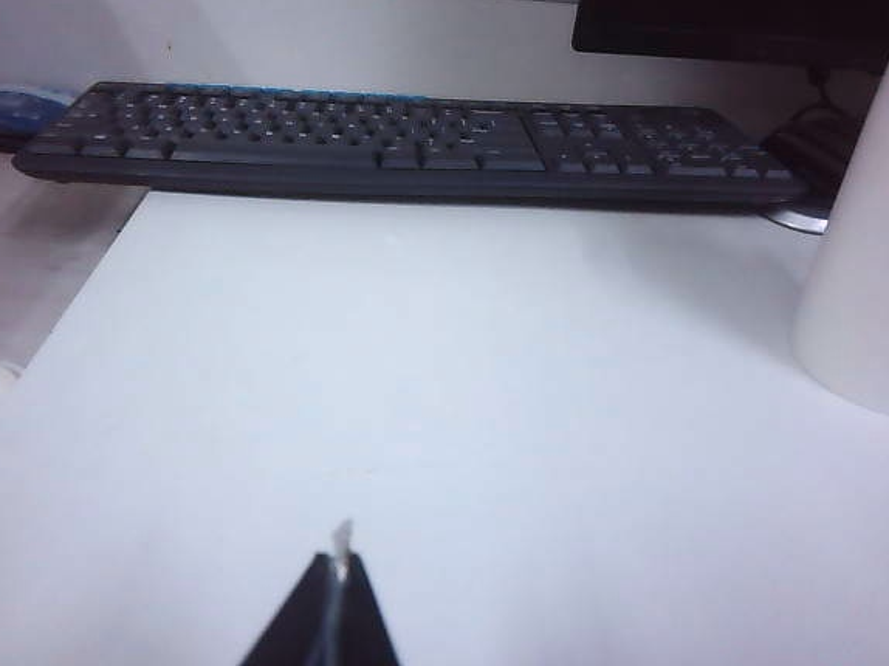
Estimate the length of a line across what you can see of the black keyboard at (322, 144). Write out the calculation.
Real span ≈ 42.5 cm
Edge pixels: (40, 132), (788, 166)
Apparent span = √((788 − 40)² + (166 − 132)²) = 749 px
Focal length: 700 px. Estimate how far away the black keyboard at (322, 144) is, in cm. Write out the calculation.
Distance = focal length × real span ÷ apparent span = 700 × 42.5 ÷ 749 = 39.7 cm
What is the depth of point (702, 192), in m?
0.396
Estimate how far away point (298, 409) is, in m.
0.253
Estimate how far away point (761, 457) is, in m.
0.252
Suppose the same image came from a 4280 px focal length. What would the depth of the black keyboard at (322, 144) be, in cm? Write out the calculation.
Distance = focal length × real span ÷ apparent span = 4280 × 42.5 ÷ 749 = 242.9 cm
